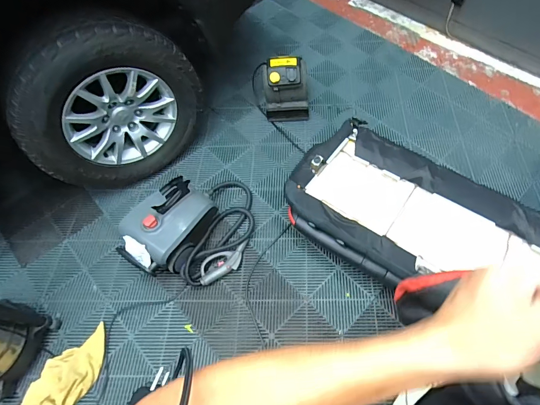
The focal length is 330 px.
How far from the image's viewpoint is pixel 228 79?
2.061 metres

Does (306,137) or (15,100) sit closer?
(15,100)

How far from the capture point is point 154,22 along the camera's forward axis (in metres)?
1.457

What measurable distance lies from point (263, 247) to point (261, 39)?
1433 millimetres

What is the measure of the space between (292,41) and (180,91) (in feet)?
2.765

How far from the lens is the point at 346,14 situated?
218.9 cm

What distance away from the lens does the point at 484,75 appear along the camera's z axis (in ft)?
5.649

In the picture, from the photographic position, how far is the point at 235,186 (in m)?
1.622

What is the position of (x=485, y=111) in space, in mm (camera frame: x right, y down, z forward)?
(1113, -469, 1583)

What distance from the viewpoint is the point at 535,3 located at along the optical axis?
1507mm

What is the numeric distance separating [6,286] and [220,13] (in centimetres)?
150.3

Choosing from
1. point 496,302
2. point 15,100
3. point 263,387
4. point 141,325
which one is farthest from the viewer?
point 141,325

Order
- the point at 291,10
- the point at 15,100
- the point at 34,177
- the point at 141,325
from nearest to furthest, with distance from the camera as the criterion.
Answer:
the point at 15,100 → the point at 141,325 → the point at 34,177 → the point at 291,10

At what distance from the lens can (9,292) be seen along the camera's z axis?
145.3 cm

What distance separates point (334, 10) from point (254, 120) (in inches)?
43.12

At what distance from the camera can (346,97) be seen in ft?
5.882

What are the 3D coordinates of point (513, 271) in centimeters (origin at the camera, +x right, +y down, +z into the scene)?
(85.5, 24.3, 106.8)

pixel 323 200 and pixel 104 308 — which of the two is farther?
pixel 104 308

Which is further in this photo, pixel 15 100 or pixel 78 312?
pixel 78 312

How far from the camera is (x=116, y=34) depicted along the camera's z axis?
1.216m

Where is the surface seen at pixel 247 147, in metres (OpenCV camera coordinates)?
(-0.109, -0.289, 1.733)

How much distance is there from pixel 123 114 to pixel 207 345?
0.996 metres

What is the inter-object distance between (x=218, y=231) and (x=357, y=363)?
1.292 metres
